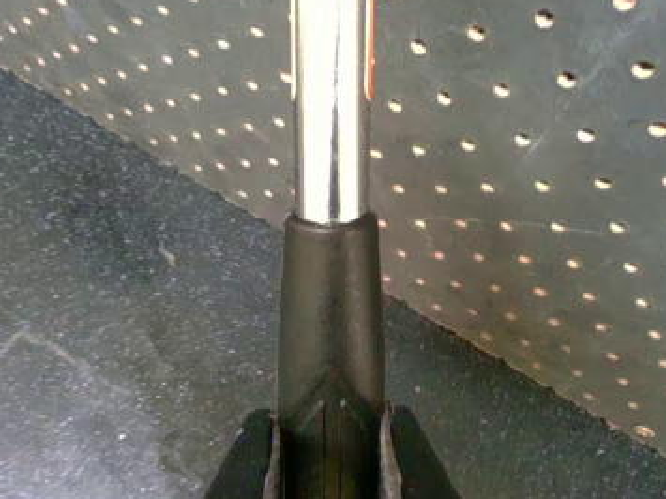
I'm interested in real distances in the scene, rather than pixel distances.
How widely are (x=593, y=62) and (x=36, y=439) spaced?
0.246 meters

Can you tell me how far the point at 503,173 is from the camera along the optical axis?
0.646 ft

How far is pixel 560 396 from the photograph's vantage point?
0.286 meters

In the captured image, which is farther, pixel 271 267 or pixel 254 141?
pixel 271 267

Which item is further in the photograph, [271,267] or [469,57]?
[271,267]

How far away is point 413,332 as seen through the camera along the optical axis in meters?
0.290

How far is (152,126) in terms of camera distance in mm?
287

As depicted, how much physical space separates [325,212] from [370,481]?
4.1 centimetres

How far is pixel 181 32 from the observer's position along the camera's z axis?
0.224 meters

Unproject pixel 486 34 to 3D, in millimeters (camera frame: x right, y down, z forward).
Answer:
(41, -57, 160)

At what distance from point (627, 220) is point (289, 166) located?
0.427 feet

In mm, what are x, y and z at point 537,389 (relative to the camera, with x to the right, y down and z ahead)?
(94, 64, 286)

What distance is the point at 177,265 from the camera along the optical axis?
29.0 cm

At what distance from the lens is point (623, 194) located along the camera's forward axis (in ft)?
0.586

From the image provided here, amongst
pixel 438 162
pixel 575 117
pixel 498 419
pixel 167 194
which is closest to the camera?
pixel 575 117

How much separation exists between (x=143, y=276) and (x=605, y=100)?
20.9 cm

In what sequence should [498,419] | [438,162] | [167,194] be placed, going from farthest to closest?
[167,194] → [498,419] → [438,162]

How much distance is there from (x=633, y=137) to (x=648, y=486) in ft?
0.609

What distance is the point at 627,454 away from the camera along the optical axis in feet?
0.916

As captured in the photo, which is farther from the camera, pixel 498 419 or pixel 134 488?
pixel 498 419

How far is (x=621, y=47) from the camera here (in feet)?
0.476

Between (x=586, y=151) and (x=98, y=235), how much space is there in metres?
0.219

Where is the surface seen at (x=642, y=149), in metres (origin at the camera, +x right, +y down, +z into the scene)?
(0.083, -0.027, 0.164)
